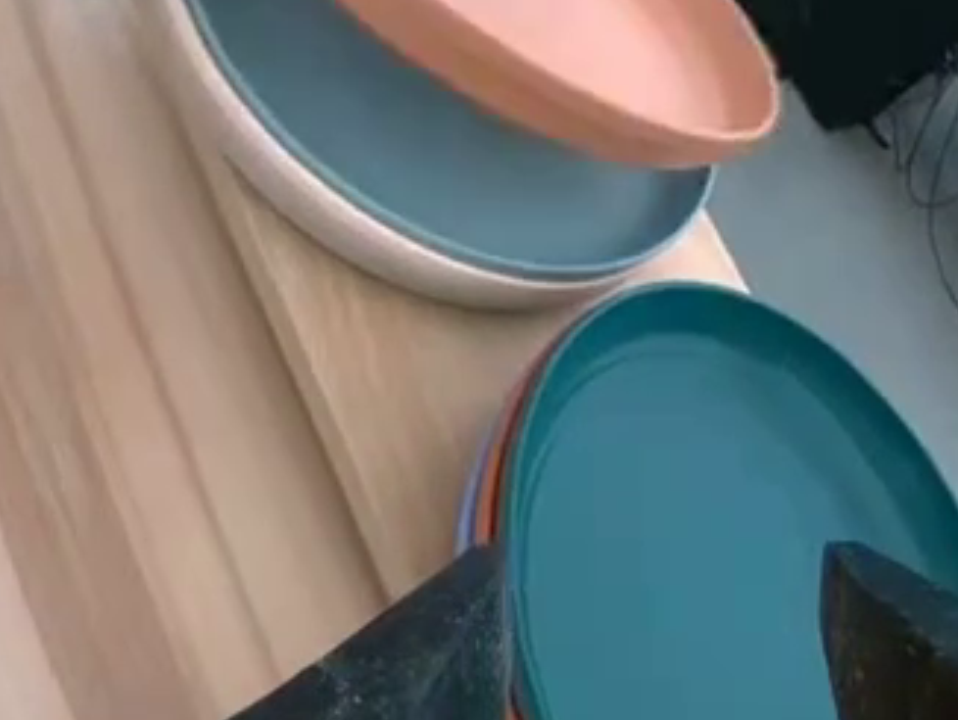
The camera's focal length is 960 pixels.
pixel of the light blue plate ... (389, 160)
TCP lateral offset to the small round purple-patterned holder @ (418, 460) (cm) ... small round purple-patterned holder not found
teal plate pixel ... (727, 542)
